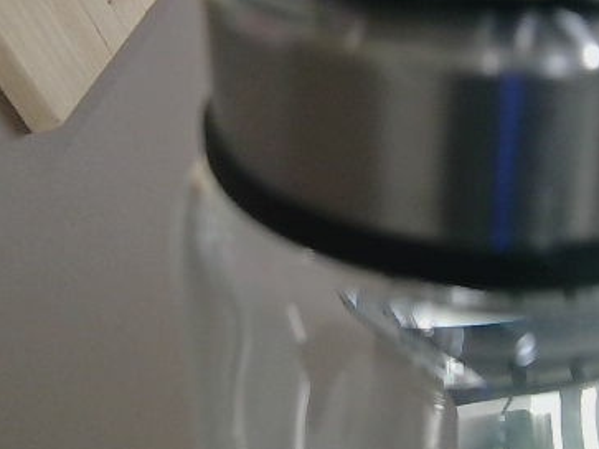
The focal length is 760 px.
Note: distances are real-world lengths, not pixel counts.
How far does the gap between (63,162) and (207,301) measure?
0.096 m

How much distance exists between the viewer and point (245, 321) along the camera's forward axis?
355 millimetres

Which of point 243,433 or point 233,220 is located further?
point 233,220

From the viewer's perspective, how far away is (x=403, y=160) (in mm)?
357

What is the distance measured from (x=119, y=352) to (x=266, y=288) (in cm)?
8.8

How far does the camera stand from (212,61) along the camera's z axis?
0.442 meters

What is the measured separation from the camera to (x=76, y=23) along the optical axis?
37.0cm

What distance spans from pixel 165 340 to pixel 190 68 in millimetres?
183

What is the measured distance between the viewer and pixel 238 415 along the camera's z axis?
1.141ft

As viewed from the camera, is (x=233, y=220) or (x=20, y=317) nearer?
(x=20, y=317)

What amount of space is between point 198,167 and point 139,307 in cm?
10.7

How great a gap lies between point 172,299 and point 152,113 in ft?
0.360

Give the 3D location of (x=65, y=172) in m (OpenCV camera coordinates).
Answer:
(-0.112, -0.025, 0.372)

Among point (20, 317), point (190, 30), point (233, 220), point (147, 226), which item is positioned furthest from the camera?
point (190, 30)

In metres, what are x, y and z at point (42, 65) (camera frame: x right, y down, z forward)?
(-0.114, -0.071, 0.344)

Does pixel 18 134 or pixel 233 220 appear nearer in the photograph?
pixel 18 134

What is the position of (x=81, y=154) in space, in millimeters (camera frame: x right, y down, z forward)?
(-108, -35, 384)

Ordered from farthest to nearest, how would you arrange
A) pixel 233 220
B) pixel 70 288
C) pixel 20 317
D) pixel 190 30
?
pixel 190 30
pixel 233 220
pixel 70 288
pixel 20 317

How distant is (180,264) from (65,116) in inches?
4.97

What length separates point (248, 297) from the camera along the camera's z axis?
14.10 inches

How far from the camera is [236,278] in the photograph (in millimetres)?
368

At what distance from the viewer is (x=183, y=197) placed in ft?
1.532

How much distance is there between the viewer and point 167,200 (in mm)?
451
